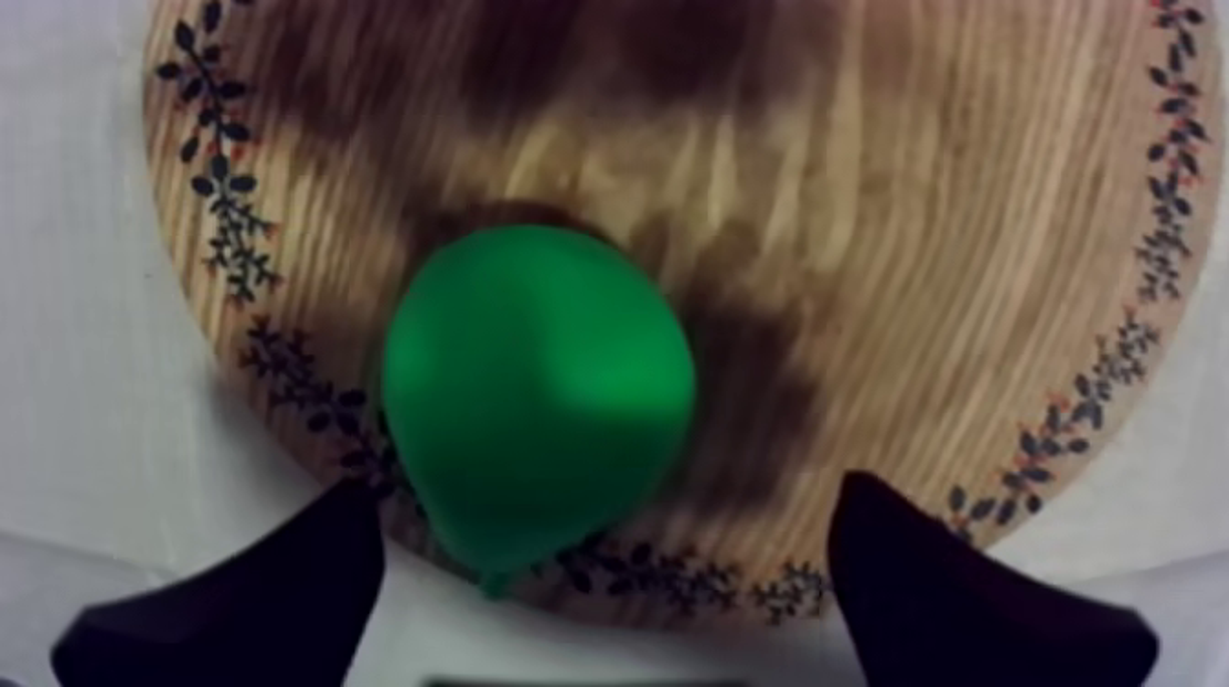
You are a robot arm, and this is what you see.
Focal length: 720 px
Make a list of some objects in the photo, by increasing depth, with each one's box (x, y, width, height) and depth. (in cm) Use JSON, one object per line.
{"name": "green balloon", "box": [382, 227, 313, 369], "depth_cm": 12.4}
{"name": "round wooden board", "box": [144, 0, 1078, 627], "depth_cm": 17.1}

